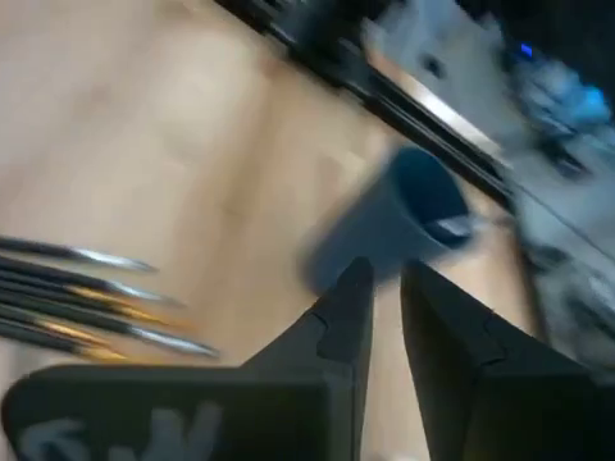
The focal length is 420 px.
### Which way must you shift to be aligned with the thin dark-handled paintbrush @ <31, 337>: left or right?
left

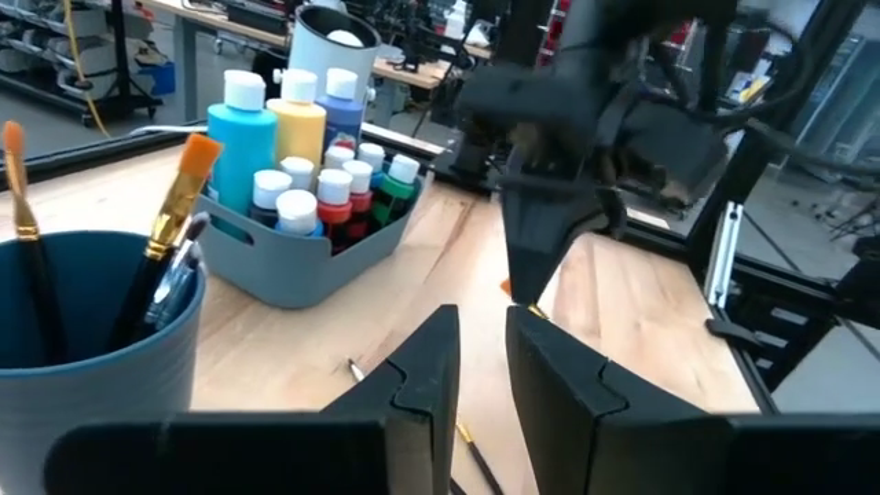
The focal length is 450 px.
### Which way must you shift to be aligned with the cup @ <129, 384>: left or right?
left

